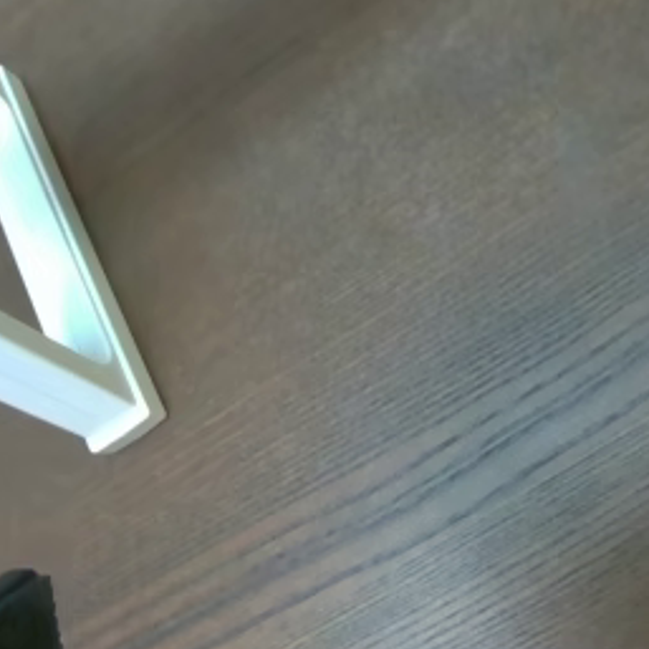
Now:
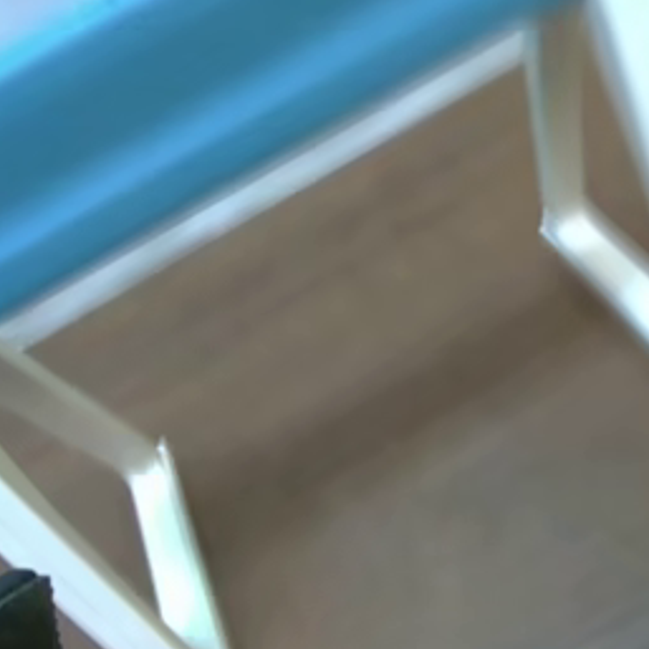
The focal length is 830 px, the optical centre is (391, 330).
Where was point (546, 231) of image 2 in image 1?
out of view
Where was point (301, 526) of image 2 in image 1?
[210, 163]
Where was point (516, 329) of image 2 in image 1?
out of view
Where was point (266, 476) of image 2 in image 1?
[152, 96]
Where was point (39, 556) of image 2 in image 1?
out of view
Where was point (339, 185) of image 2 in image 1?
out of view
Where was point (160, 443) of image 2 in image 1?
out of view
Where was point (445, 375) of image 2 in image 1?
out of view
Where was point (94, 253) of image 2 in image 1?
out of view
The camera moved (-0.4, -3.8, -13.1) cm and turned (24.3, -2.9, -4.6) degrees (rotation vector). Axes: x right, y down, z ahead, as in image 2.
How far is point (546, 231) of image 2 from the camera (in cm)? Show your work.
In image 1: out of view, so can't triangulate
Depth by eye ~ 48.9 cm
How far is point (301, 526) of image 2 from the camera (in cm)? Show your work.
In image 1: (210, 163)
Lens distortion: small
Without the rotation = (210, 163) rotated by (-24.3, 2.9, 4.6) degrees = (253, 508)
Parallax in x = 253 - 301 = -48 px
Pixels from centre = 253 - 391 = -138 px
Depth = (focal length * move right - pixels from centre * move ahead) / parallax = (830 * (-0.4) - (-138) * (-13.1)) / (-48) = (-332 - 1807.8) / (-48) = -2139.8 / (-48) = 44.6 cm
